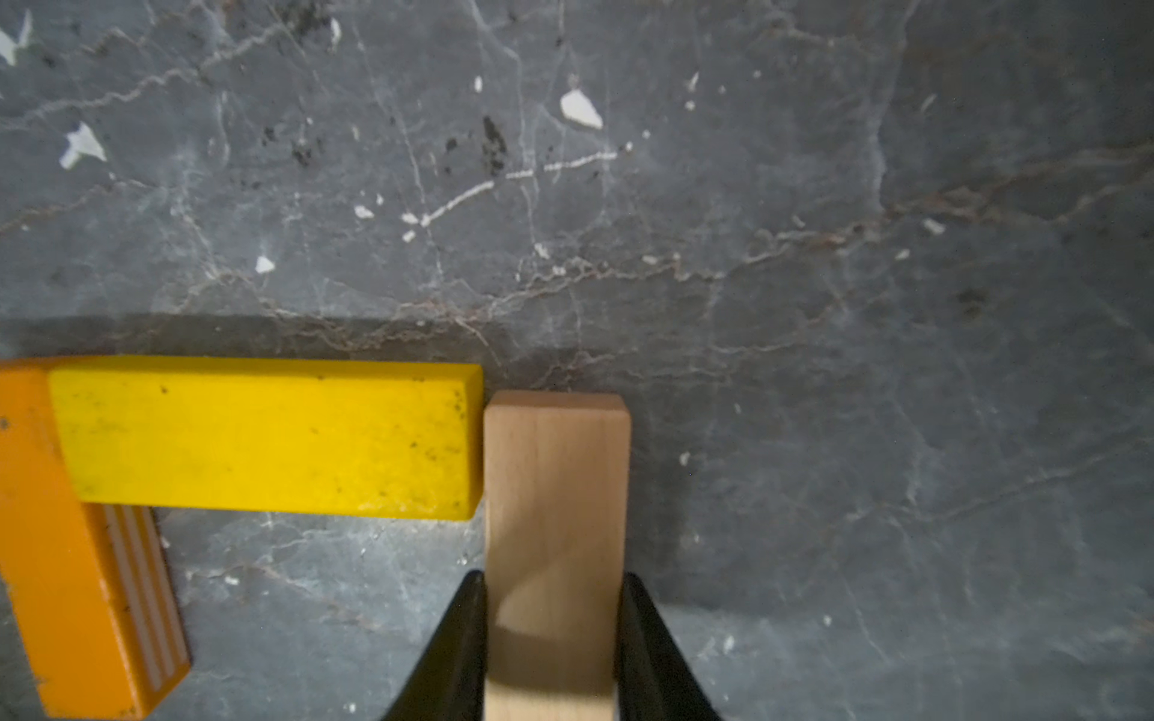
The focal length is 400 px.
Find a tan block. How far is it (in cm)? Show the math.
Location: (553, 486)
Opposite edges: (486, 555), (624, 556)
Apparent size = sqrt((624 - 486)**2 + (556 - 555)**2) = 138 px
True size ~ 2.8 cm
Distance from the camera = focal length * true size / apparent size = 400 * 2.8 / 138 = 8.1 cm
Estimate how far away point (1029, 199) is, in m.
0.08
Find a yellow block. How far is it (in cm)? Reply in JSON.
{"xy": [261, 436], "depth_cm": 8.4}
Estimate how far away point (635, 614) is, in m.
0.08
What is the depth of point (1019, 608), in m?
0.10
